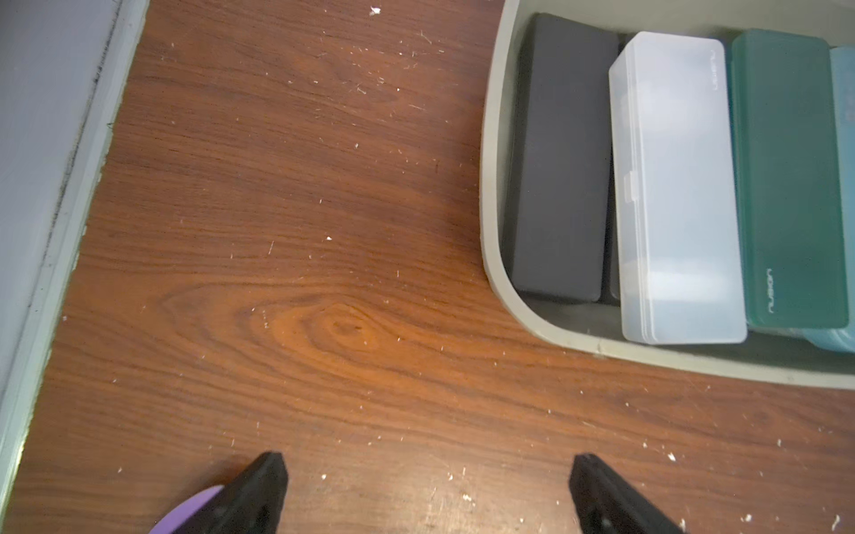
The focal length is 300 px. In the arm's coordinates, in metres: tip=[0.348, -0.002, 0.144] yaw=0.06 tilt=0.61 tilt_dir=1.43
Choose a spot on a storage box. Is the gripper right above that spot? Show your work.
Storage box: pixel (678, 232)
Where the gripper would land: (403, 376)
Offset right in the picture: about 0.182 m
Offset up in the picture: about 0.094 m
Picture right, in the arm's axes = (cos(yaw), sin(yaw)) = (cos(0.06), sin(0.06)) = (0.998, 0.060)
Picture up, in the arm's axes = (-sin(yaw), cos(yaw)) = (-0.060, 0.998)
Move = offset right * picture right + offset up * picture up = 0.182 * (0.998, 0.060) + 0.094 * (-0.060, 0.998) = (0.176, 0.105) m
Goal = tip + move = (0.348, -0.002) + (0.176, 0.105) = (0.524, 0.103) m
Distance to move = sqrt(0.176^2 + 0.105^2) = 0.205 m
Lined up (within 0.02 m)? 0.205 >= 0.02, so no
